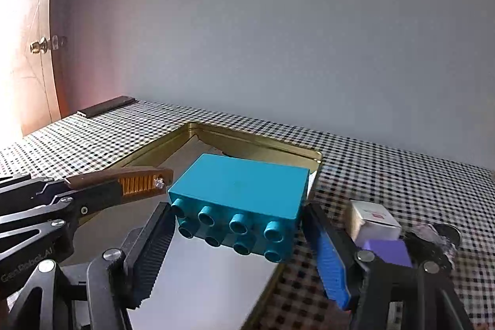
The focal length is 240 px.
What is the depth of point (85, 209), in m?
0.129
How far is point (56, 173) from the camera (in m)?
0.296
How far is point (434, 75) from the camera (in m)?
0.331
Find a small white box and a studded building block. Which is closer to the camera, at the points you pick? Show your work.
Small white box: at (367, 219), depth ≈ 17.1 cm
Studded building block: at (242, 205), depth ≈ 10.0 cm
Comparison: 10.0 < 17.1
Closer to the camera: studded building block
